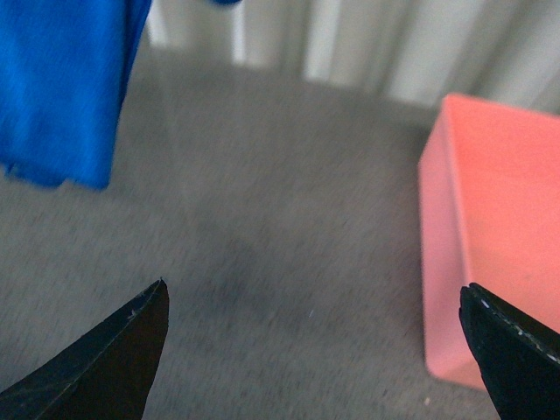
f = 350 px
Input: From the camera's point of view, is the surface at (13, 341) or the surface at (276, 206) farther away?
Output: the surface at (276, 206)
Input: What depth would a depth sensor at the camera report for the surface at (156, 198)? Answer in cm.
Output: 42.7cm
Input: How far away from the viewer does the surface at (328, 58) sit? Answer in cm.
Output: 58.4cm
